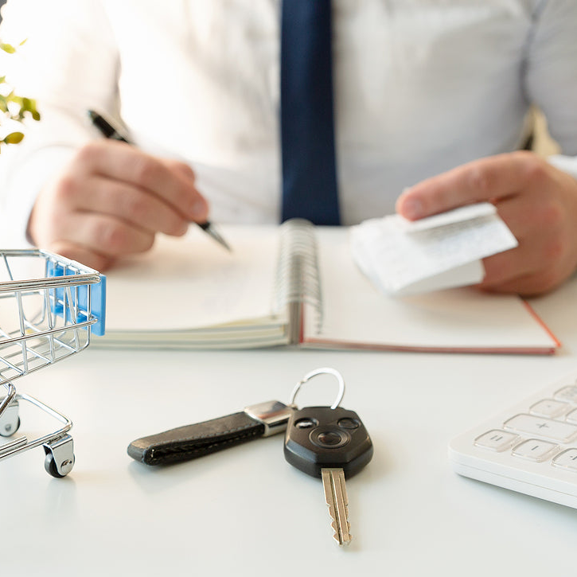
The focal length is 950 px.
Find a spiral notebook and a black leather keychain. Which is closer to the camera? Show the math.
Spiral notebook: at (295, 302), depth ≈ 50.4 cm
Black leather keychain: at (221, 430), depth ≈ 37.8 cm
Compare the depths: 37.8 < 50.4
Closer: black leather keychain
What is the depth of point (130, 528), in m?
0.326
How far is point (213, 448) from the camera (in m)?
0.375
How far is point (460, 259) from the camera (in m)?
0.522
